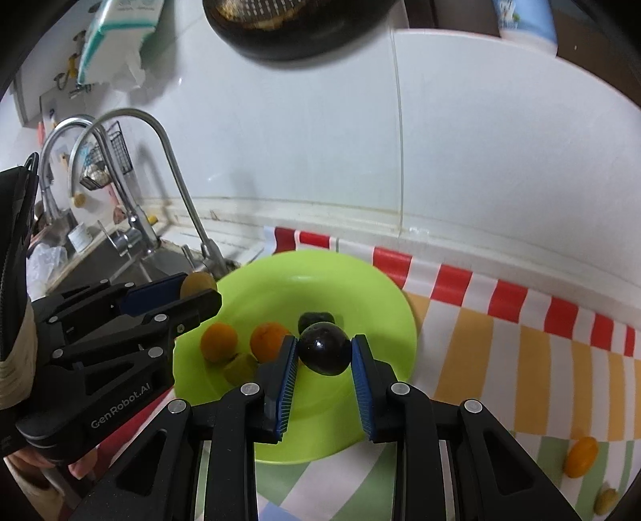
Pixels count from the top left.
The dark fruit at [323, 344] is approximately 1.0in in width.
Between the dark fruit at [323, 344] and the small yellow fruit at [199, 281], the one that lies farther from the camera is the small yellow fruit.
The distance between the camera and the orange fruit at [219, 340] comes out to 7.5in.
